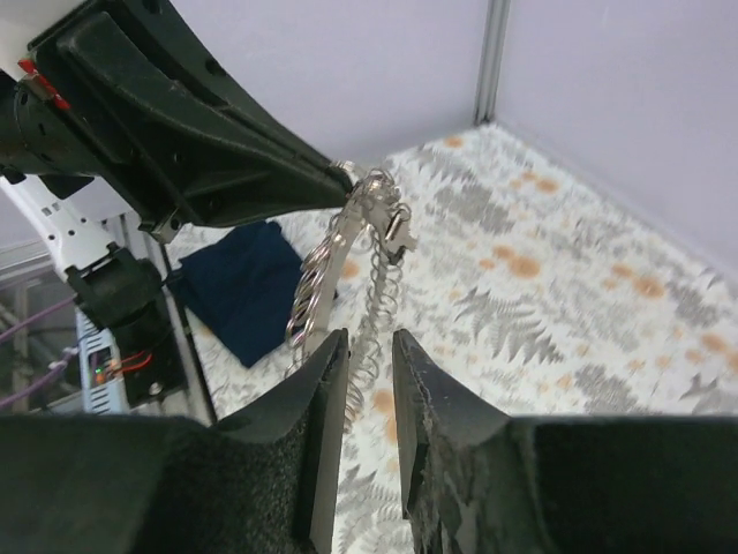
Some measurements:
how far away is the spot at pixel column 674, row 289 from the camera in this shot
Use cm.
63.1
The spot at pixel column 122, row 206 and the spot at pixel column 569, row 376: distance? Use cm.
75.6
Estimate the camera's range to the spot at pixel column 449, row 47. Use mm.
871
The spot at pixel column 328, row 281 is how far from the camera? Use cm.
20.4
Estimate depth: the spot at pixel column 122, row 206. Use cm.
78.2
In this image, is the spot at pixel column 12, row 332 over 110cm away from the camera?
no
